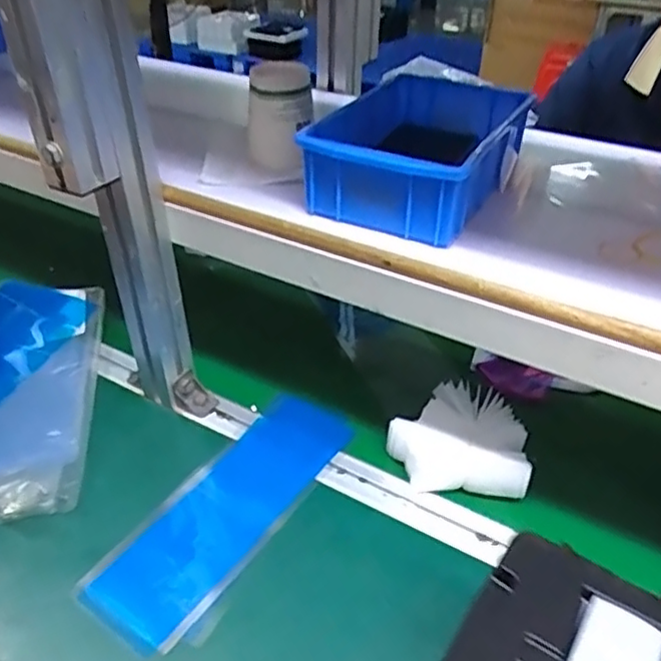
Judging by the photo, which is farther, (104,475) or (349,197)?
(104,475)

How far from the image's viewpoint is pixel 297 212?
49.6 centimetres

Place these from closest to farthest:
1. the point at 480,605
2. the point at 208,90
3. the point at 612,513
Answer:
the point at 480,605
the point at 612,513
the point at 208,90

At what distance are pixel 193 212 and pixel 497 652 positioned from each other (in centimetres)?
38.6

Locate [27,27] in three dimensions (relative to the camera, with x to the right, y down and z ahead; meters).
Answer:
(-0.195, -0.195, 0.413)

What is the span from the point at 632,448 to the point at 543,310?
341mm

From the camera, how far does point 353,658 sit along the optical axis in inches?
20.41

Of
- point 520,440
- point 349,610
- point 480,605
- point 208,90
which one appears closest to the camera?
point 480,605

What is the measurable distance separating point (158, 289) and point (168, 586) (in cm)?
25.6

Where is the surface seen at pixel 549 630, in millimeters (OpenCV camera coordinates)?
(120, 165, 353)

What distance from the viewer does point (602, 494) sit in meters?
0.678

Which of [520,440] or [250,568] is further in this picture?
[520,440]

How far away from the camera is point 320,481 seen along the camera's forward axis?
57.8 cm

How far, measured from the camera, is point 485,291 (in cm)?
43.0

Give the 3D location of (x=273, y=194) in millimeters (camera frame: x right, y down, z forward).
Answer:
(-45, -109, 516)

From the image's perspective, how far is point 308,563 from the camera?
526mm

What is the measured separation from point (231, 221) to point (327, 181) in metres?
0.090

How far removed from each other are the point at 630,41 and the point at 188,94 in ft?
2.088

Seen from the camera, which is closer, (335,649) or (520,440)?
(335,649)

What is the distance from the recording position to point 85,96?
45.0cm

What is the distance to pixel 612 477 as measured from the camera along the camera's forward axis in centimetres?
67.6

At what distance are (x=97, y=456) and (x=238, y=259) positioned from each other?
23.4 cm

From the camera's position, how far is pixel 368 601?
0.529m
